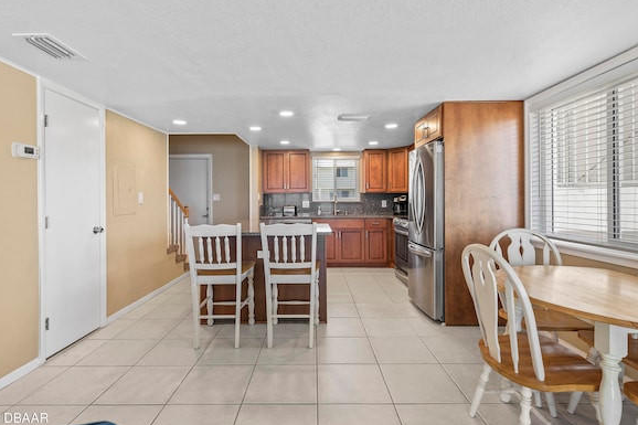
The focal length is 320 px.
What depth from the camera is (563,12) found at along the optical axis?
66.4 inches

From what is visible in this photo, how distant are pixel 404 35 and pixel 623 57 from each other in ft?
5.17

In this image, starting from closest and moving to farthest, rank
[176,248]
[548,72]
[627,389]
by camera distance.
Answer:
1. [627,389]
2. [548,72]
3. [176,248]

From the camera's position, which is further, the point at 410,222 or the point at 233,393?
the point at 410,222

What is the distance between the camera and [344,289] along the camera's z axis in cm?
452

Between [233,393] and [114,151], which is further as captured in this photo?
[114,151]

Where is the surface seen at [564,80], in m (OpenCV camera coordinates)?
(2.05, -1.11, 2.69)

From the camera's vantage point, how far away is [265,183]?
6.13 metres

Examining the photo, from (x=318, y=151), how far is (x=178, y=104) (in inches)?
132

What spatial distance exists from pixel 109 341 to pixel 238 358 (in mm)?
1271

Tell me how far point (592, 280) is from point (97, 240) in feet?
12.8

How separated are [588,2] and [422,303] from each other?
2.86 metres

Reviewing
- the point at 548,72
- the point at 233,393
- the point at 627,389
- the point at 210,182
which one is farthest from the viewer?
the point at 210,182

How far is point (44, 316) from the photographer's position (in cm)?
250

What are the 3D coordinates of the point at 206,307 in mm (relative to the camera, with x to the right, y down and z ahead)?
(-1172, 987, 3350)

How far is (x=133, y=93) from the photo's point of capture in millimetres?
2852

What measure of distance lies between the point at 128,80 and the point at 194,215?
3.80 meters

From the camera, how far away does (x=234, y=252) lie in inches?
133

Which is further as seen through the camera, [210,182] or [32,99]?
[210,182]

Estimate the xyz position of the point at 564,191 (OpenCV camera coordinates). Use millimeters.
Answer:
(2184, -190, 2901)

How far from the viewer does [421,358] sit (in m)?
2.60

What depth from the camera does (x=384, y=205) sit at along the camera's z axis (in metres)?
6.47

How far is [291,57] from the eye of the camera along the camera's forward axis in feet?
7.16
